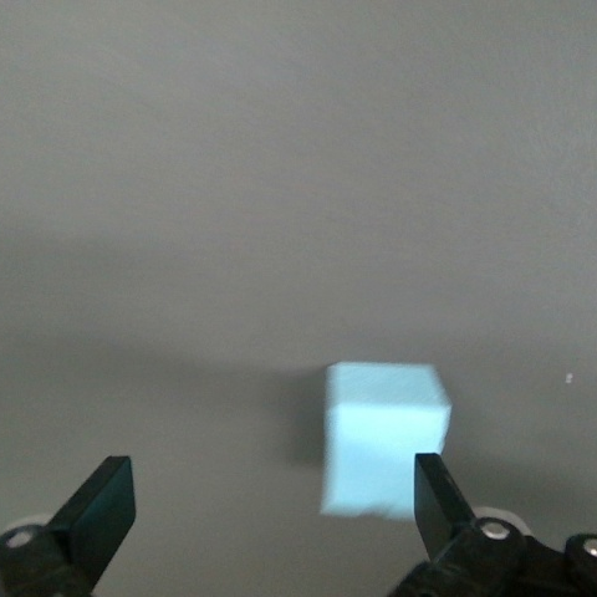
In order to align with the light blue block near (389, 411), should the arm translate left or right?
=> right
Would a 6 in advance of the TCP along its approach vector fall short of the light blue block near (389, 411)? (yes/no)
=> no
